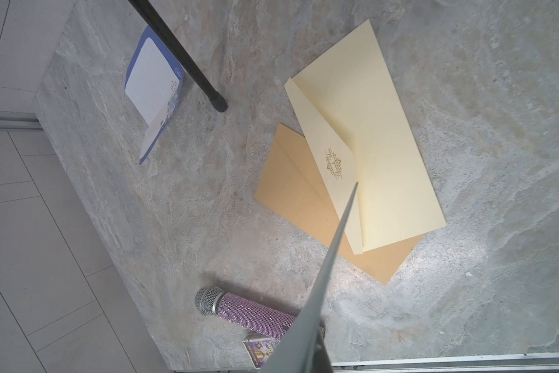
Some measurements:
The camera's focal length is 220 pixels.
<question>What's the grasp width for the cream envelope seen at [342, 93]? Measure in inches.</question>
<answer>Just about 4.5 in.</answer>
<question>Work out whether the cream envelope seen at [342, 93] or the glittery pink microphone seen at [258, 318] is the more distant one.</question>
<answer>The glittery pink microphone is deeper.</answer>
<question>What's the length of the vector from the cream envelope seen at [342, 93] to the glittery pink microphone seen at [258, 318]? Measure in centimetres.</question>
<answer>Best guess: 32.8 cm.</answer>
